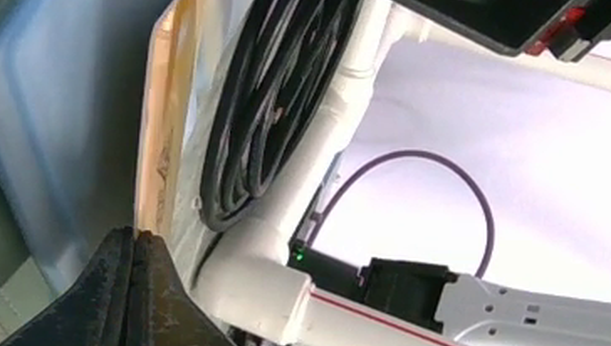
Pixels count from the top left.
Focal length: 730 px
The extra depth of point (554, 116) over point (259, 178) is forty-nine centimetres.
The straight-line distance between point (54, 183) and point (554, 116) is seventy-five centimetres.
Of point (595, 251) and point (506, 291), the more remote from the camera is point (595, 251).
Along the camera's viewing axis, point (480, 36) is twenty-three centimetres out.
